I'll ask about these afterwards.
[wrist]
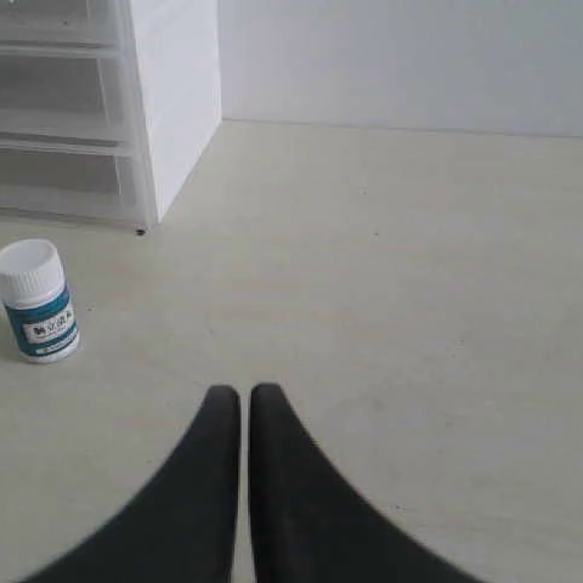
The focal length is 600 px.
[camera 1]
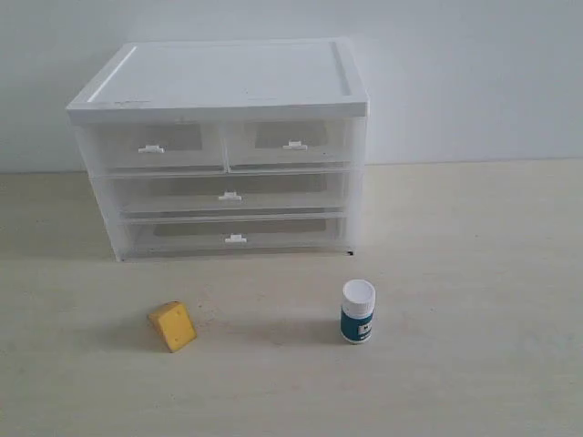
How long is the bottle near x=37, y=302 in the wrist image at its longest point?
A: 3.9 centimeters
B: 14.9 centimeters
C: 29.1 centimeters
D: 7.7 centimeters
D

